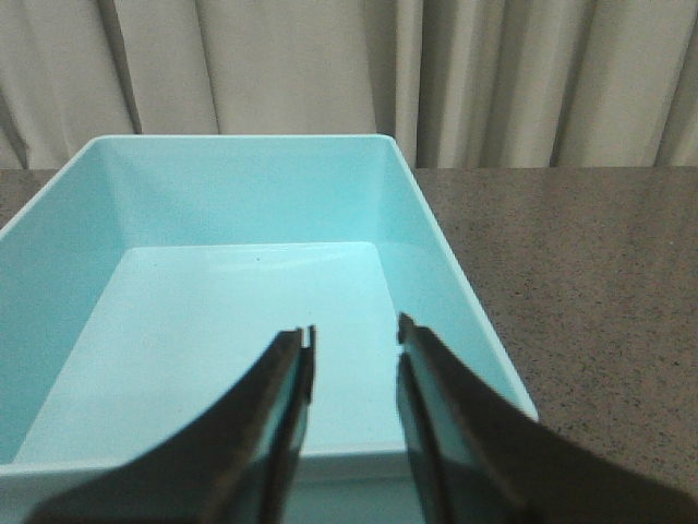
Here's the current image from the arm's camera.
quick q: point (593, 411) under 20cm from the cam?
nope

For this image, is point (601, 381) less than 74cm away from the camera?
yep

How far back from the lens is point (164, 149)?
approx. 43.1cm

